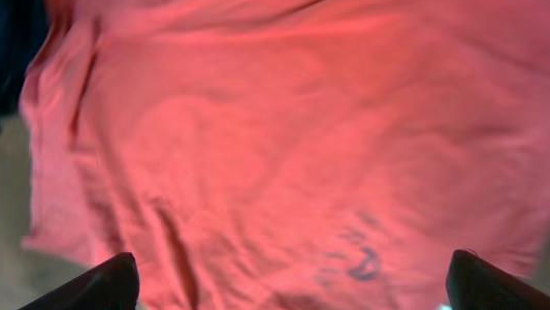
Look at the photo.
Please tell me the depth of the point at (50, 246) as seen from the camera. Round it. 54 cm
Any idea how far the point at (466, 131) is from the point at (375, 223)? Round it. 13 cm
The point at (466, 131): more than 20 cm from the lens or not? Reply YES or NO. YES
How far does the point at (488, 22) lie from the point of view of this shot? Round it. 28 cm
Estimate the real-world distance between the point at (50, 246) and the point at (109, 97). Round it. 27 cm
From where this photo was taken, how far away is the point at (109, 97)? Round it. 45 cm
